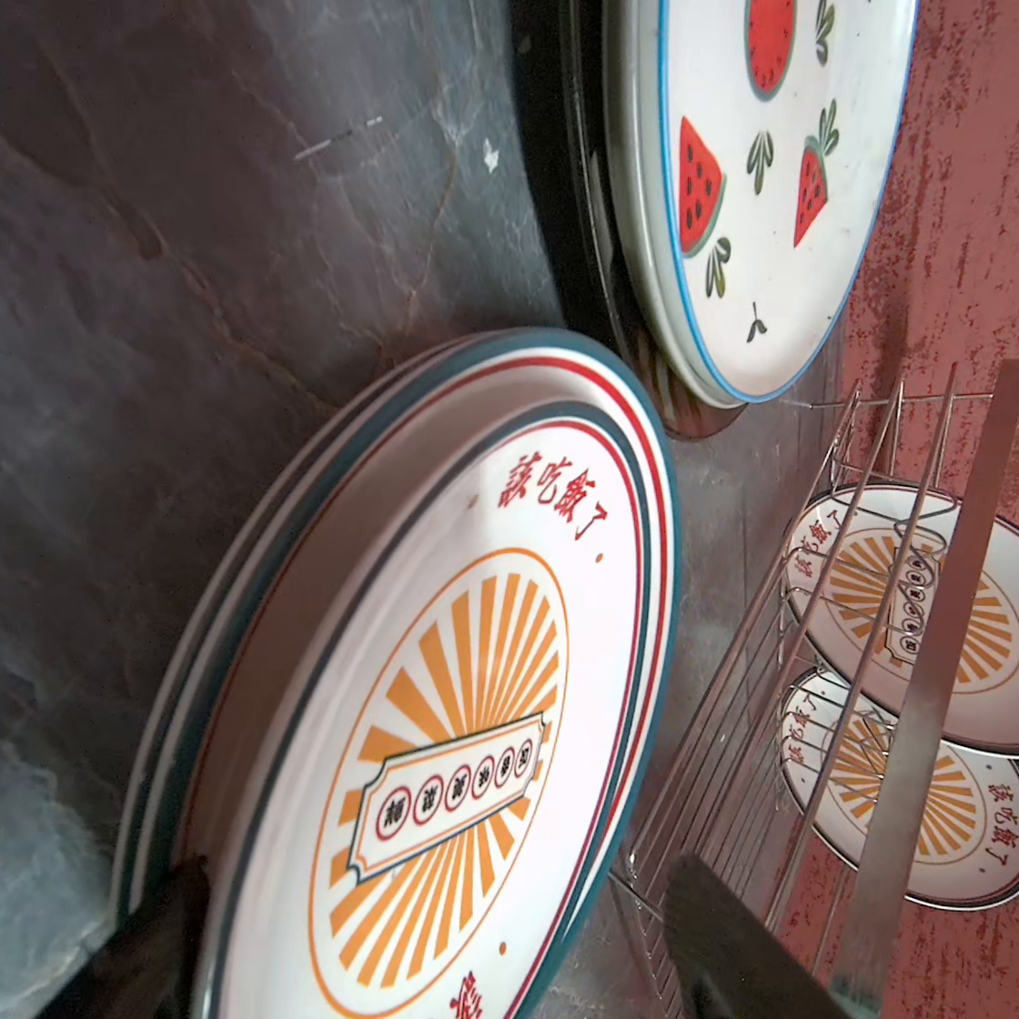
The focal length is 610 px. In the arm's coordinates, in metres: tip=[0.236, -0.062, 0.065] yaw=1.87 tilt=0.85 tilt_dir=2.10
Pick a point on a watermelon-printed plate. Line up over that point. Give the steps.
Watermelon-printed plate: at (756, 93)
Going straight down, the gripper lands at: (325, 804)
Offset right in the picture ≈ 0.182 m
Offset up in the picture ≈ 0.149 m
Picture right, in the arm's axes = (cos(yaw), sin(yaw)) = (cos(1.87), sin(1.87)) = (-0.295, 0.956)
Picture up, in the arm's axes = (-sin(yaw), cos(yaw)) = (-0.956, -0.295)
Move = offset right × picture right + offset up × picture up = 0.182 × (-0.295, 0.956) + 0.149 × (-0.956, -0.295) = (-0.196, 0.130) m
New position = tip + move = (0.236, -0.062) + (-0.196, 0.130) = (0.040, 0.068) m
Length of the move = √((-0.196)² + 0.130²) = 0.235 m
Lined up to begin with (within 0.02 m)? 0.235 ≥ 0.02, so no
